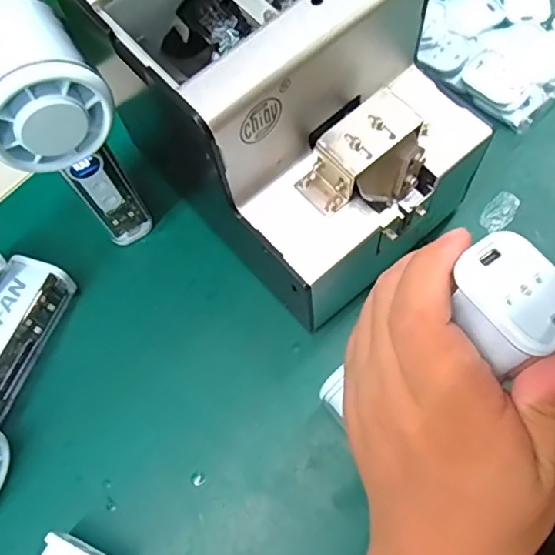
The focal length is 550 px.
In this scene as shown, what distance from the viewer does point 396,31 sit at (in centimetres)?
28.6

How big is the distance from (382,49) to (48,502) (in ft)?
0.999

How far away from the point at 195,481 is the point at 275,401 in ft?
0.205

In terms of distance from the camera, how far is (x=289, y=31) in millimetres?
223

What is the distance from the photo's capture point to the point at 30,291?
32.2cm

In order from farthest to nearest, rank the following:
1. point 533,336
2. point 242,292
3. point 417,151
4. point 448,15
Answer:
1. point 448,15
2. point 242,292
3. point 417,151
4. point 533,336

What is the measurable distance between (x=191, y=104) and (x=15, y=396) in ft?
0.676

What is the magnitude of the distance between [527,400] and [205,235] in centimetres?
22.7

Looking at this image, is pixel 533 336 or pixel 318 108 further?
pixel 318 108

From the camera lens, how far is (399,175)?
0.268m

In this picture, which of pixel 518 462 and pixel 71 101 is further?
pixel 71 101

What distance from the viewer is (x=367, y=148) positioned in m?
0.251

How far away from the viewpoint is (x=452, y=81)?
37.5cm

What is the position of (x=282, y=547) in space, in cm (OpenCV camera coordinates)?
(0.3, 14.2, 28.4)

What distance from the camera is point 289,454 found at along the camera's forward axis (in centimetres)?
30.3

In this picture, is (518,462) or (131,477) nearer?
(518,462)

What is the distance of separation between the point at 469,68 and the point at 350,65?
4.79 inches

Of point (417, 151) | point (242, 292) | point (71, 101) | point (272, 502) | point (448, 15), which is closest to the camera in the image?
point (71, 101)

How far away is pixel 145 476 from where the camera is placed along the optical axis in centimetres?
30.7

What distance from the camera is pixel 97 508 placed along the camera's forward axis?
0.301m

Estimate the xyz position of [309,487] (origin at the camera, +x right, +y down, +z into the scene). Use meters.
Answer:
(0.018, 0.114, 0.295)

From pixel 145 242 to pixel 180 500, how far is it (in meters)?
0.162

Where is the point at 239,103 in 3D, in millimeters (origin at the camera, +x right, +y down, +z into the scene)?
(-15, -67, 218)
